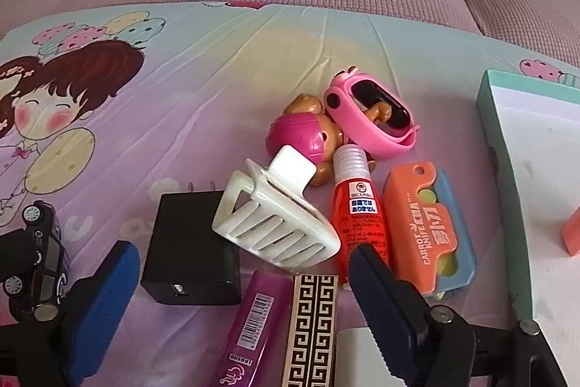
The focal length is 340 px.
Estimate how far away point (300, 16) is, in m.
0.319
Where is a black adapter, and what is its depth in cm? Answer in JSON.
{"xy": [190, 266], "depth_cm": 13.7}
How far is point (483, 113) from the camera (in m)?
0.186
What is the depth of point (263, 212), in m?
0.131
